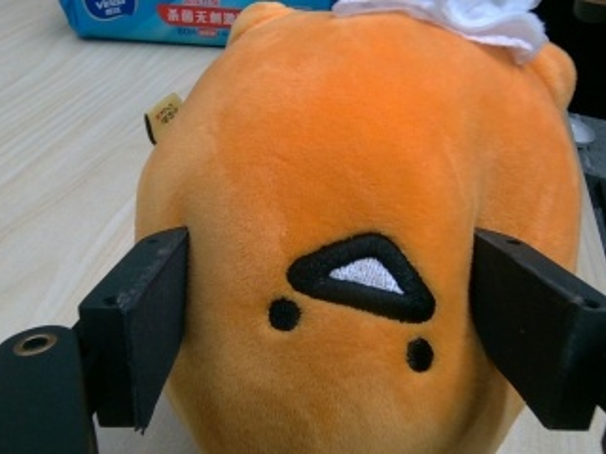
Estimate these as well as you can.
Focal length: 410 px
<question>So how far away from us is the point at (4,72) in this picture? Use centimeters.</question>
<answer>Approx. 25.8 cm.</answer>
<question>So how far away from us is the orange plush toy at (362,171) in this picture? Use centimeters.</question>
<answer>Approx. 7.7 cm.</answer>
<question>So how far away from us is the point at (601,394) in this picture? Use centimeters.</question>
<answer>Approx. 6.3 cm.</answer>
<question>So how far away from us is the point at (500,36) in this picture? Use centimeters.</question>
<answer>Approx. 10.4 cm.</answer>
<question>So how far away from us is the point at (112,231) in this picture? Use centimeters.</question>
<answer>Approx. 18.2 cm.</answer>
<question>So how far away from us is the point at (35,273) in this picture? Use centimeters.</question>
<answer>Approx. 16.4 cm.</answer>
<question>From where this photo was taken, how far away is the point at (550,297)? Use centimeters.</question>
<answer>Approx. 6.7 cm.</answer>
